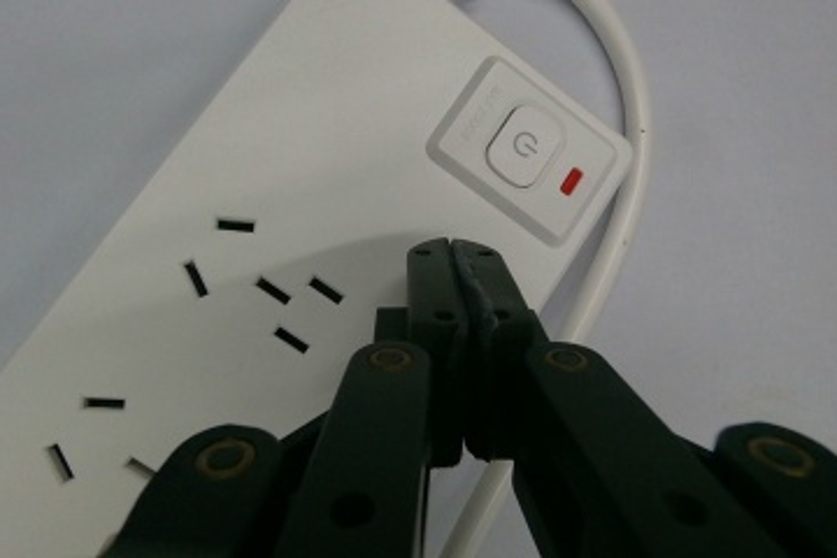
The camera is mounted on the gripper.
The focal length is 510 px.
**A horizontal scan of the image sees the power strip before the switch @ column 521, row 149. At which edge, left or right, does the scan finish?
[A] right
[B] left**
A

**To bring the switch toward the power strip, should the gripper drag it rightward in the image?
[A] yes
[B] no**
B

